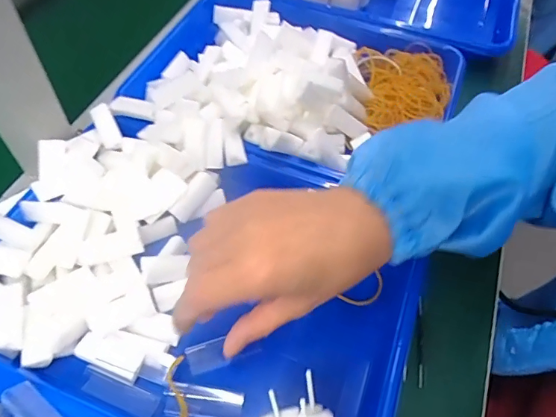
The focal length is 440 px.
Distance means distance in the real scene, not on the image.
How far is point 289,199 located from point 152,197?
0.460ft

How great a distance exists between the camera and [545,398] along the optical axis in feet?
0.919

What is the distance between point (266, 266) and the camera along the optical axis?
0.806ft

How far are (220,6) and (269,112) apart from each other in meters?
0.238

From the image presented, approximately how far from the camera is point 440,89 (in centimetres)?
48.4

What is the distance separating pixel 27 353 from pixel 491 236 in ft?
1.064

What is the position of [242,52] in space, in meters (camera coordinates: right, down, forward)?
(-0.039, -0.169, 0.481)

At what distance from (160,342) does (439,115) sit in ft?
1.111

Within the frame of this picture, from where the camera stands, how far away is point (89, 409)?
283 mm

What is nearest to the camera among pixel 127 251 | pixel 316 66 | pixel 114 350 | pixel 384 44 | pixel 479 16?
pixel 114 350

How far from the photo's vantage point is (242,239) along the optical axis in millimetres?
259

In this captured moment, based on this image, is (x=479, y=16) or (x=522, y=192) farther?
(x=479, y=16)

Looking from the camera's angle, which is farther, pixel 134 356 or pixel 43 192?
pixel 43 192

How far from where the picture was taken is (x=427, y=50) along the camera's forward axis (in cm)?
52.5

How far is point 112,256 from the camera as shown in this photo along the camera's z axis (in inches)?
13.71

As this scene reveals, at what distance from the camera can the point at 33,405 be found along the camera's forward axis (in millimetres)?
275

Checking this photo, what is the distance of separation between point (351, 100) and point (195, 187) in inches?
6.96

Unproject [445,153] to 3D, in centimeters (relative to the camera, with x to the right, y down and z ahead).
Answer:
(9.8, -3.3, 26.4)

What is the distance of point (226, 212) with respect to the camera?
0.936ft

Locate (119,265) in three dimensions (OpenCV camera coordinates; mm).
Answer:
(-125, 45, 347)

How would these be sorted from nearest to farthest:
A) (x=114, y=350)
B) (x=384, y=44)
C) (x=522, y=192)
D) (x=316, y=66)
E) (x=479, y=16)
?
(x=522, y=192) → (x=114, y=350) → (x=316, y=66) → (x=384, y=44) → (x=479, y=16)

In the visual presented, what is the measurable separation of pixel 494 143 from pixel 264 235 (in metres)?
0.154

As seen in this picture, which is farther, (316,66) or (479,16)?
(479,16)
